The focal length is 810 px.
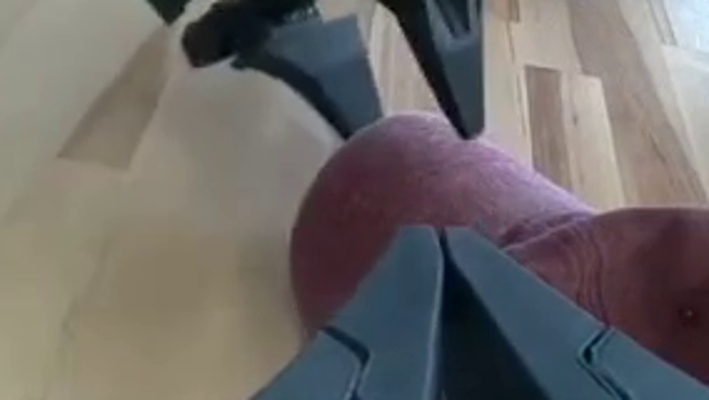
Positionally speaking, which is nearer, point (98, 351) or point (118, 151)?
point (98, 351)

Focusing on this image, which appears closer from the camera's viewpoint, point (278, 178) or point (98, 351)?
point (98, 351)

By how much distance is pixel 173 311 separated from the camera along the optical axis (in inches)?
12.18

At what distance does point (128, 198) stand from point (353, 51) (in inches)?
4.46

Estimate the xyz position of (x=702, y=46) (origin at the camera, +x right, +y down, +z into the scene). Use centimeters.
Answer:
(21.9, -9.6, 49.6)

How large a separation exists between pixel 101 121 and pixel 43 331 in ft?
0.367

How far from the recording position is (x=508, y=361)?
0.075 m

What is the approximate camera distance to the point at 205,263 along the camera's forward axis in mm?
327

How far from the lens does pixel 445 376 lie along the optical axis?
9.5 centimetres

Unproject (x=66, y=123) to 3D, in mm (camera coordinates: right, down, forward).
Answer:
(-130, -35, 368)

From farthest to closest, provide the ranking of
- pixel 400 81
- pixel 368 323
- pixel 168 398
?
pixel 400 81
pixel 168 398
pixel 368 323

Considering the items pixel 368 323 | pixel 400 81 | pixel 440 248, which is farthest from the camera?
pixel 400 81

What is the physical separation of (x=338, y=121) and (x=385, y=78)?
10.1 centimetres

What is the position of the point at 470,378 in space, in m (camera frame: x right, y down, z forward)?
(0.013, 0.019, 0.088)

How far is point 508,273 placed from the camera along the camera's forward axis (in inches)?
3.53

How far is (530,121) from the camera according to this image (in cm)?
41.9

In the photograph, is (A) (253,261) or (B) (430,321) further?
(A) (253,261)

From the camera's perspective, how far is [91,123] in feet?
1.215

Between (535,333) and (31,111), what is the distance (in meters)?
0.341

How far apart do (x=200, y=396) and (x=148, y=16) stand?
226 mm

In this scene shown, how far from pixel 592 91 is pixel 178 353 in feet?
0.894

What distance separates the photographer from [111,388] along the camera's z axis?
0.285 m

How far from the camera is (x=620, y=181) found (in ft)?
1.309
